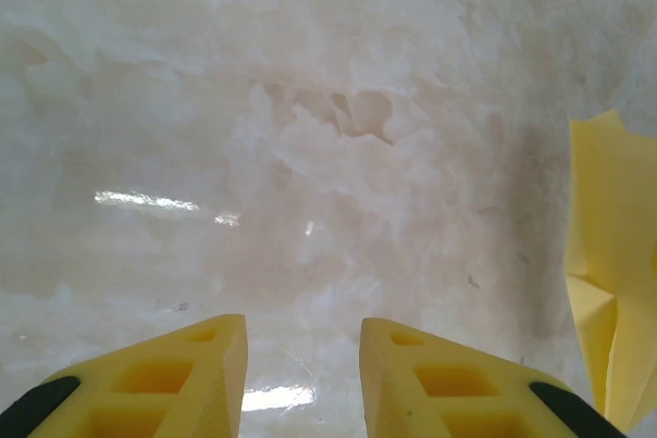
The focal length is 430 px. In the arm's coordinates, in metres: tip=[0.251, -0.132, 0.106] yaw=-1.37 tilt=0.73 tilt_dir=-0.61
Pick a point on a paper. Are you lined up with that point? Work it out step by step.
Paper: pixel (611, 226)
Where the gripper would land if it went straight down: (175, 268)
Offset right in the image ≈ 0.200 m
Offset up in the image ≈ 0.014 m
Image right, in the arm's axes = (cos(yaw), sin(yaw)) = (cos(-1.37), sin(-1.37)) = (0.199, -0.980)
Image up, in the arm's axes = (-sin(yaw), cos(yaw)) = (0.980, 0.199)
Move = offset right × image right + offset up × image up = 0.200 × (0.199, -0.980) + 0.014 × (0.980, 0.199) = (0.054, -0.193) m
Goal = tip + move = (0.251, -0.132) + (0.054, -0.193) = (0.305, -0.325) m
Distance to move = √(0.054² + (-0.193)²) = 0.200 m
Lined up (within 0.02 m)? 0.200 ≥ 0.02, so no
